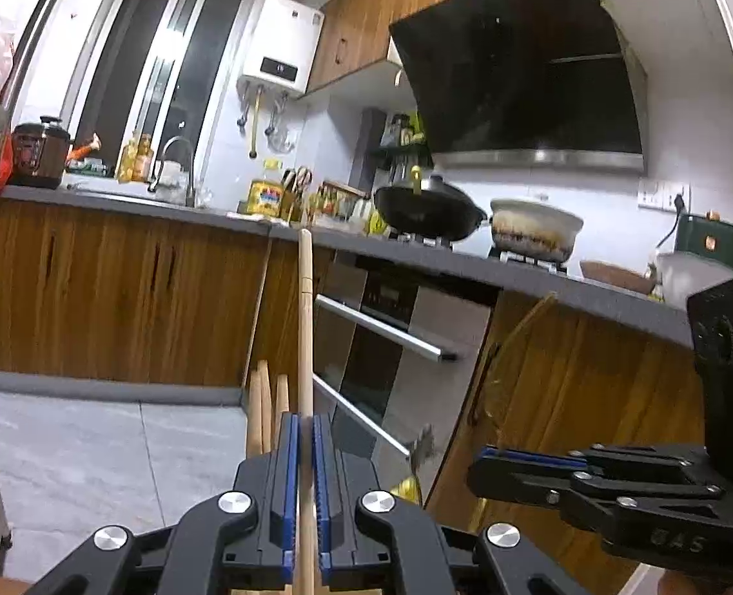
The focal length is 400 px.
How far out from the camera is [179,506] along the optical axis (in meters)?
0.895

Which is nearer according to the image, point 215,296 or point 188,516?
point 188,516

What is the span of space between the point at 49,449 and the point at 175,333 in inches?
26.28

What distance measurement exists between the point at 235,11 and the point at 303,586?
2611 mm

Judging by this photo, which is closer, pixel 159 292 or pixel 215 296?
pixel 159 292

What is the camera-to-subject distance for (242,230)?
145.8 cm

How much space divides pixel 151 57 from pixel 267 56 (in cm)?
65.3

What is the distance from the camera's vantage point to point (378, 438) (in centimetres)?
81.1

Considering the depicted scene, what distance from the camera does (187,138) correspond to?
1870 millimetres

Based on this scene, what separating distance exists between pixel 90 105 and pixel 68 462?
1.754m

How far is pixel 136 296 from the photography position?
1.285m

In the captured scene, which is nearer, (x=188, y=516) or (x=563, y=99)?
(x=188, y=516)

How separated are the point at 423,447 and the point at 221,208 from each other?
5.318 ft

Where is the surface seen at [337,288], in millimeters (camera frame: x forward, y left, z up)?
(1112, 81, 25)

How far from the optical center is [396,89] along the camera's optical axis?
1626mm

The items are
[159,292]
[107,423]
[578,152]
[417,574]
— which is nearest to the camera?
[417,574]

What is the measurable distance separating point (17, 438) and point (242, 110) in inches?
72.64

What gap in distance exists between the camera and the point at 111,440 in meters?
1.060

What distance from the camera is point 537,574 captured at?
0.054m

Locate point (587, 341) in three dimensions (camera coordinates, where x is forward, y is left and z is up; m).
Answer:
(0.531, -0.337, -0.058)

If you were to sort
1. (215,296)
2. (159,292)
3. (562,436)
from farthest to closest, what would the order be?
(215,296) > (159,292) > (562,436)

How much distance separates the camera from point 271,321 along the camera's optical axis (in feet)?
4.774

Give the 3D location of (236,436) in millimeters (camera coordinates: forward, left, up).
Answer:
(1378, 481, -527)
